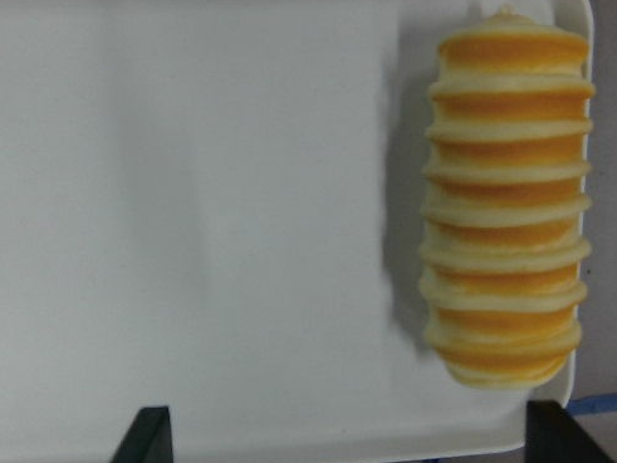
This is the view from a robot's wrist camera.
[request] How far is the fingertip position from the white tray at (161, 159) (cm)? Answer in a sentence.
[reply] The white tray at (161, 159) is located 13.1 cm from the end effector's fingertips.
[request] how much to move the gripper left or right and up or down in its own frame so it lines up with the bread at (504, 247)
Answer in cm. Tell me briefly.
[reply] Move 6.1 cm right and 3.7 cm up.
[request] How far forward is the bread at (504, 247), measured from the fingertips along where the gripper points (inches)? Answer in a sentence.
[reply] Only counting the approach direction, the bread at (504, 247) is forward of the fingertip plane by 2.2 in.
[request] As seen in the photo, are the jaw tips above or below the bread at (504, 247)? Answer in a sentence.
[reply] The jaw tips appear below the bread at (504, 247) in the photo.
